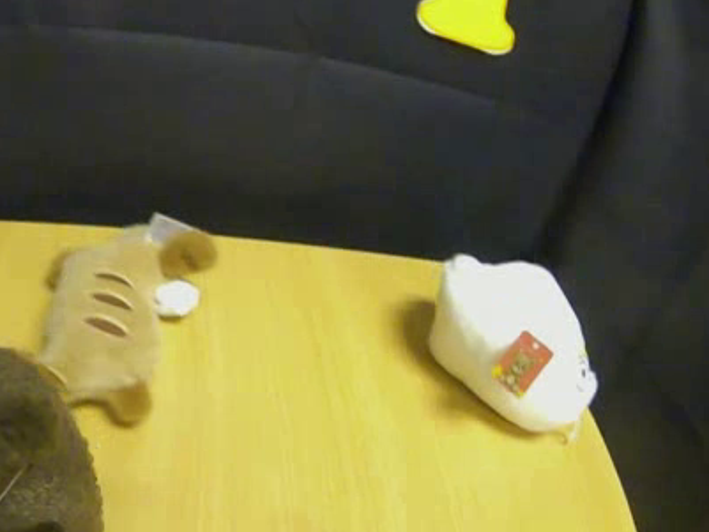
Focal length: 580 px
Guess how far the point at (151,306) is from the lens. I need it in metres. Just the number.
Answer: 0.471
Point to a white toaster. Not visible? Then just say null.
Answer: null
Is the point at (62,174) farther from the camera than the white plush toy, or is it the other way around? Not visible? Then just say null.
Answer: point at (62,174)
